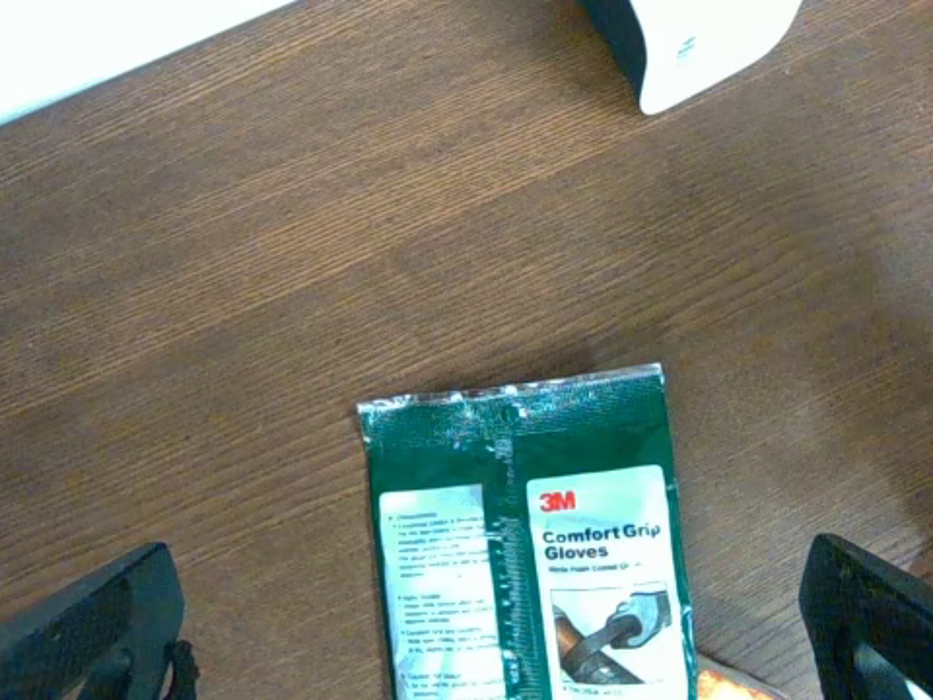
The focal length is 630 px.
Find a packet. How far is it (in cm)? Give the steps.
Position in the image: (521, 473)
Edges: (379, 568), (678, 531)
Size in the image = sqrt((678 - 379)**2 + (568 - 531)**2) = 301 px
Actual size ~ 13.4 cm
Depth = focal length * actual size / size in the image = 630 * 13.4 / 301 = 28.0 cm
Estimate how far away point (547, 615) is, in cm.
27.3
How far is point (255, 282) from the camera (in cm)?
31.9
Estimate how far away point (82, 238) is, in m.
0.32
